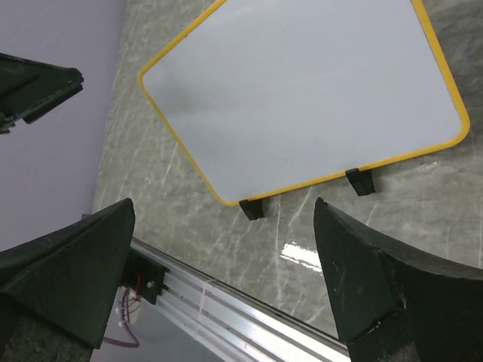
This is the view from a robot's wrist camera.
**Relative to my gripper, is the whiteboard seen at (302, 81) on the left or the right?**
Right.

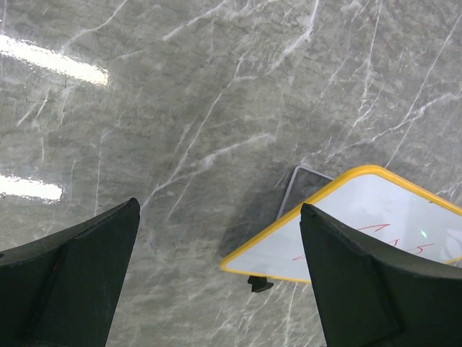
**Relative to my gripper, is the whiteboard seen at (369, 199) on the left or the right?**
Right.

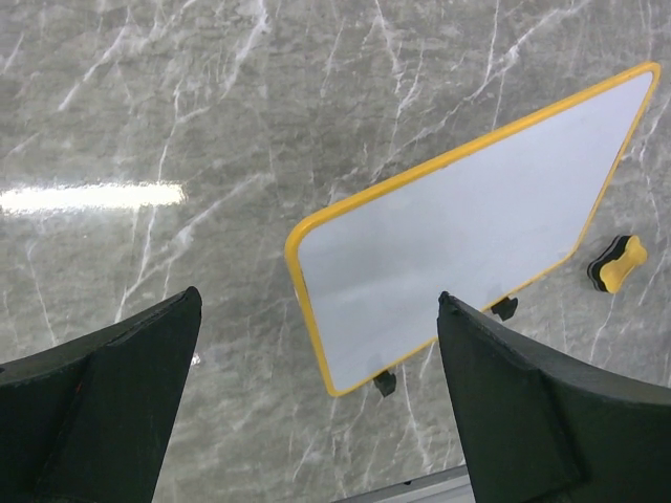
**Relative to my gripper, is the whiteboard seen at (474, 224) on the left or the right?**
Right.

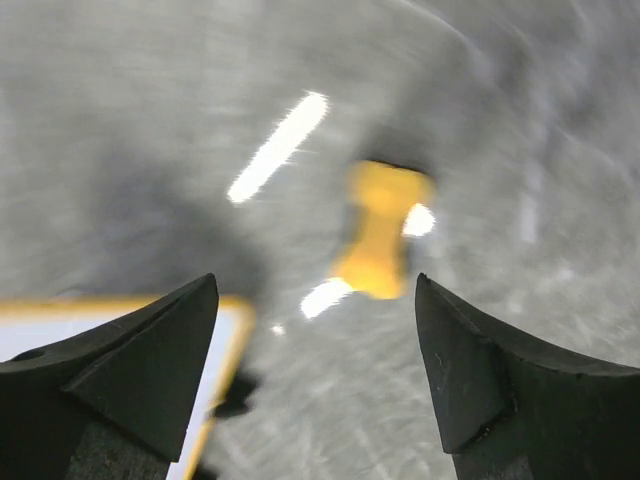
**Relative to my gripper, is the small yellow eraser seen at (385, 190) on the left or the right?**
Right.

